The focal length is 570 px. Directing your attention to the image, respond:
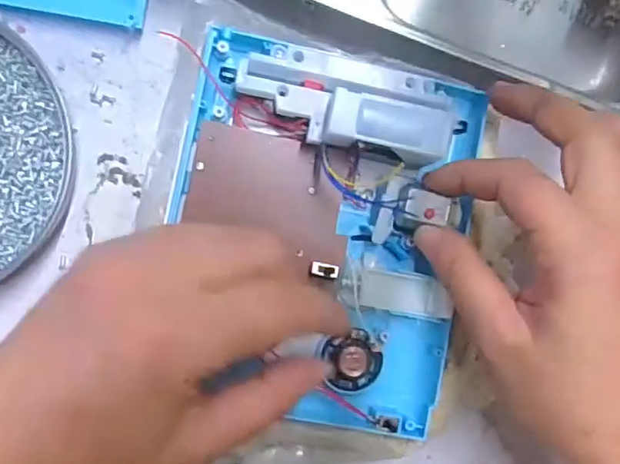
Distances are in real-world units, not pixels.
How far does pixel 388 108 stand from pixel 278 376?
114mm

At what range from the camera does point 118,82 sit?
28.8 centimetres

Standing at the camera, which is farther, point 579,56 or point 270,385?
point 579,56

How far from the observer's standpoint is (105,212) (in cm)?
28.5

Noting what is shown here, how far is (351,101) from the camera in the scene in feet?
0.75

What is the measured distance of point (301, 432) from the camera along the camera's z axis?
0.26 m

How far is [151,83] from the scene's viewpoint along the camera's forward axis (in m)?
0.29

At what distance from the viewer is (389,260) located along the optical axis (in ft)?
0.87

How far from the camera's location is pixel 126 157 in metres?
0.29

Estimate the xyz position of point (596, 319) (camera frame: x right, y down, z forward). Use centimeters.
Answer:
(9.7, 3.0, 19.4)

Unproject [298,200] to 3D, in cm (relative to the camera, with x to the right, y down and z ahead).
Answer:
(-0.5, -1.4, 26.0)

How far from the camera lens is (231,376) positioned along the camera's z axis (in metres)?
0.20

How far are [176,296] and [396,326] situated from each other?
0.12 meters

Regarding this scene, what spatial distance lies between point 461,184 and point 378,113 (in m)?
0.05

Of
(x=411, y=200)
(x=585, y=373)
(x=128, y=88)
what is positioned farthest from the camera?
(x=128, y=88)

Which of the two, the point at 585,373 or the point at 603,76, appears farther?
the point at 603,76

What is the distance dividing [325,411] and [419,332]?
5.6cm

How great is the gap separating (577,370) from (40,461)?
0.18 metres

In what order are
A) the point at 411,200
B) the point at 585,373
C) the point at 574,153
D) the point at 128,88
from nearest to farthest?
1. the point at 585,373
2. the point at 574,153
3. the point at 411,200
4. the point at 128,88

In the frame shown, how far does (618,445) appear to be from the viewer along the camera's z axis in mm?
197

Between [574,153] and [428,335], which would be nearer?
[574,153]

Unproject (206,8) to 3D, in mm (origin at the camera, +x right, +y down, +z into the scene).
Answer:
(-48, -103, 262)

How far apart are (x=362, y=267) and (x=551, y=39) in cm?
16.8
